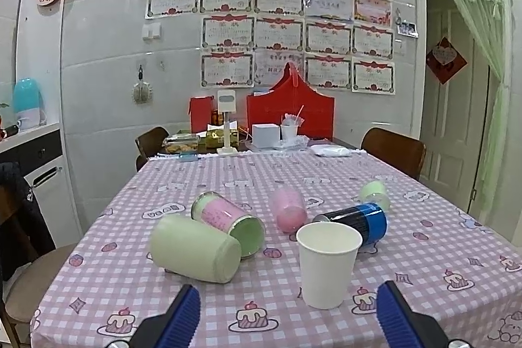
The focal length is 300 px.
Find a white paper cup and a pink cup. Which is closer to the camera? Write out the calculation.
White paper cup: at (323, 265), depth: about 31.4 cm
Pink cup: at (288, 205), depth: about 51.0 cm
Depths: 31.4 < 51.0
Closer: white paper cup
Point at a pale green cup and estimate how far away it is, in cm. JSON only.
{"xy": [187, 247], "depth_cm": 35.8}
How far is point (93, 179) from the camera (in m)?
1.472
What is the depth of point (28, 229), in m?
0.861
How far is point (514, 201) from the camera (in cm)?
190.9
